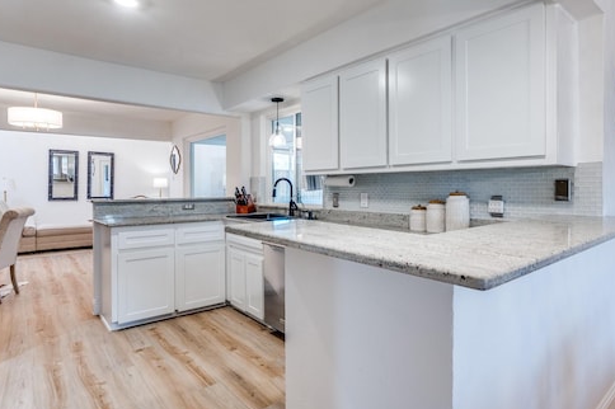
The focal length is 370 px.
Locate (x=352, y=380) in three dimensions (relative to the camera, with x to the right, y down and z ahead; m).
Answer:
(0.15, 0.58, 1.25)

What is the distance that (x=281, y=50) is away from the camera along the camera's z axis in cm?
337

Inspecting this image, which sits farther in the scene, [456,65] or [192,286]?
[192,286]

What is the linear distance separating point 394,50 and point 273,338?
2346mm

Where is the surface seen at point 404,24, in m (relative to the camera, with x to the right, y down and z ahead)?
(0.63, -1.15, 2.31)

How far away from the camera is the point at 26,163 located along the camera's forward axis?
7.33 m

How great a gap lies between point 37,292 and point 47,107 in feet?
10.5

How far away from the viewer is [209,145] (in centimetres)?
685

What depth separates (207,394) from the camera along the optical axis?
88.9 inches

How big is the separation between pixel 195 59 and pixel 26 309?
2.98m

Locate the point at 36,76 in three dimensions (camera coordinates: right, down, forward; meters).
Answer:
(-2.37, -1.13, 3.37)

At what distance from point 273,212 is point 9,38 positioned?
107 inches

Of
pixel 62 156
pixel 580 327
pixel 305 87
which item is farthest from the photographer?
pixel 62 156

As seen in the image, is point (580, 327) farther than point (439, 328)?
Yes

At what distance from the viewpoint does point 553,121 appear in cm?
169

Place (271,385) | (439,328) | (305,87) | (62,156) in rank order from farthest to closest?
1. (62,156)
2. (305,87)
3. (271,385)
4. (439,328)

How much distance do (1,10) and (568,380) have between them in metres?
3.97

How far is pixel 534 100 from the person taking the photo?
1.74 metres

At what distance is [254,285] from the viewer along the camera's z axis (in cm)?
328

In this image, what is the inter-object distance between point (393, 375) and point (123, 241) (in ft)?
9.18

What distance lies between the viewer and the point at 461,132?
2.06 meters

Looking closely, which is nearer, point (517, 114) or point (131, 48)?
point (517, 114)

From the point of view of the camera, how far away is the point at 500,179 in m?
2.18
